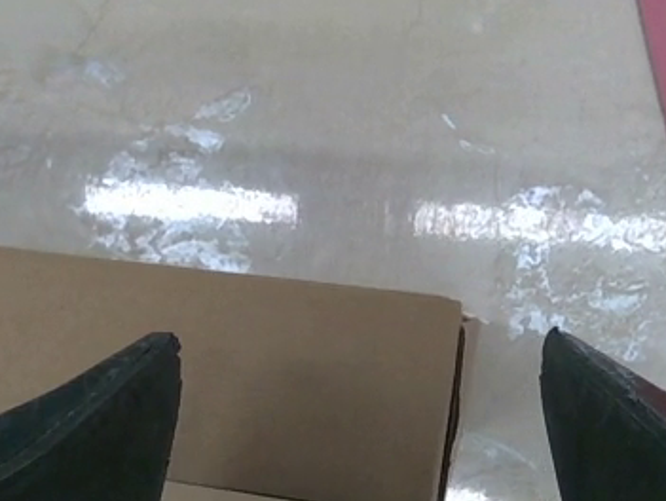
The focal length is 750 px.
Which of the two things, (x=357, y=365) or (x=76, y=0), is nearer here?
(x=357, y=365)

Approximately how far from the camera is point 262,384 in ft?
0.650

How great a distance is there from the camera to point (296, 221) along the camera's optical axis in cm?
38.6

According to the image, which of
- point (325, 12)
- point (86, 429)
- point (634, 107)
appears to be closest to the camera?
point (86, 429)

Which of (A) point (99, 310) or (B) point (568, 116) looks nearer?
(A) point (99, 310)

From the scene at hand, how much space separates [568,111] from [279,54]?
0.150m

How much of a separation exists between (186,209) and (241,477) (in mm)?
232

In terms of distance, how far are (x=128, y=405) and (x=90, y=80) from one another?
1.112 ft

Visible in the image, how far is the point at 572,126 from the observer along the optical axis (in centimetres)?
36.0

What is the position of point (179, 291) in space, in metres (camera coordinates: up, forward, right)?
(-0.012, 0.215, -0.044)

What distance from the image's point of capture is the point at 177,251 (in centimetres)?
39.9

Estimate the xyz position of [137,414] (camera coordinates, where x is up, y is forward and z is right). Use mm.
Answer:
(-26, 118, -31)

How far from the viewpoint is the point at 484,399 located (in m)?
0.361

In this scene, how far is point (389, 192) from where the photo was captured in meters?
0.377

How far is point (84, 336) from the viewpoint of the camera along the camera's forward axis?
0.212 m

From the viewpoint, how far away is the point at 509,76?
368 millimetres

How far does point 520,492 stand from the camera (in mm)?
354

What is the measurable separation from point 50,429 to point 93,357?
118mm

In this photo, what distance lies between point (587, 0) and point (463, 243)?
0.440 feet

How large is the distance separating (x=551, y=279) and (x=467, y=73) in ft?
0.364

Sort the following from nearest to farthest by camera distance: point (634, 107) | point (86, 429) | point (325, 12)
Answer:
point (86, 429), point (634, 107), point (325, 12)

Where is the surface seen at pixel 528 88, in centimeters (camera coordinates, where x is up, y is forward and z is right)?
(8.0, 36.6, 9.7)

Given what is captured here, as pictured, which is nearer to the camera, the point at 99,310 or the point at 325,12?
the point at 99,310
